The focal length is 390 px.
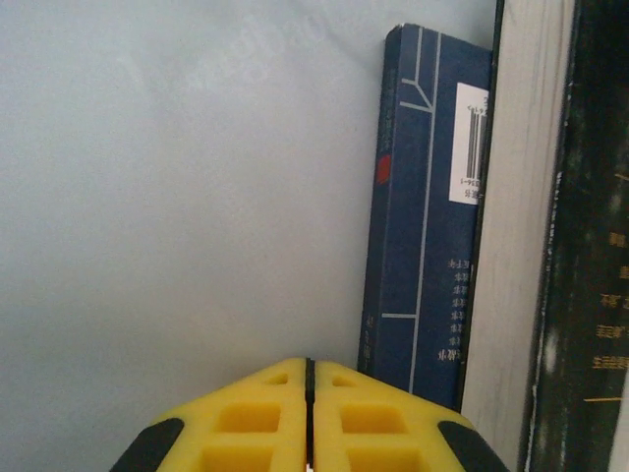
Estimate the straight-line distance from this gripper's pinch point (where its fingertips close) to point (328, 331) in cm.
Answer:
1.6

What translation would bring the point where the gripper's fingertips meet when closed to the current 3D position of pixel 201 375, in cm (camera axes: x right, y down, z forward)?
(-2.7, -0.1, 0.1)

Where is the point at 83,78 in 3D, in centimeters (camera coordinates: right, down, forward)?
(-4.9, -3.5, 8.3)

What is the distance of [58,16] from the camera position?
0.265 ft

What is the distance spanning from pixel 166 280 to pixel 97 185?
1.03 inches

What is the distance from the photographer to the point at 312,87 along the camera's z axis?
0.10m

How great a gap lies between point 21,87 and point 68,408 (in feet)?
0.23

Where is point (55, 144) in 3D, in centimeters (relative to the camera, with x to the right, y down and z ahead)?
(-5.4, -2.0, 8.1)

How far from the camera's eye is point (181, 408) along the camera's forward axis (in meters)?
0.07

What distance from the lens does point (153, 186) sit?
0.09 m

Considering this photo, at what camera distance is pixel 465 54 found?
0.10m

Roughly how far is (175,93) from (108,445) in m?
0.08

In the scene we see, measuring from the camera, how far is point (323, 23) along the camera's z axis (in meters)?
0.10

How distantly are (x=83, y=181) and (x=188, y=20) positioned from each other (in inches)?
1.79

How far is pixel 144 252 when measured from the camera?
0.293 feet

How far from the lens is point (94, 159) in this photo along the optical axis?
84 millimetres

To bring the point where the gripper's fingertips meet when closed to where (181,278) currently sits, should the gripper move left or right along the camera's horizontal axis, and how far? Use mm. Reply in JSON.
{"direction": "left", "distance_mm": 31}

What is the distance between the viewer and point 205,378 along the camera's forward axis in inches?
3.74

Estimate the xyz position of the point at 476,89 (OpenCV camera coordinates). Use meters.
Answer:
(0.044, -0.039, 0.101)

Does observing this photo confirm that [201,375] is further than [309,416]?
Yes

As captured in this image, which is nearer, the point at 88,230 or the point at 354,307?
the point at 88,230

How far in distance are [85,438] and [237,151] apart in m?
0.07
